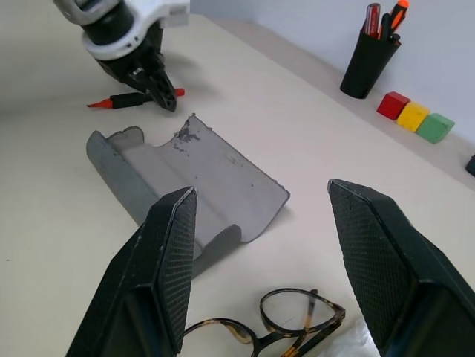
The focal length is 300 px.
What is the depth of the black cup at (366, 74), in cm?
55.6
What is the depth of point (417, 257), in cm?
6.1
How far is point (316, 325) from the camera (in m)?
0.208
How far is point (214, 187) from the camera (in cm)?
29.3
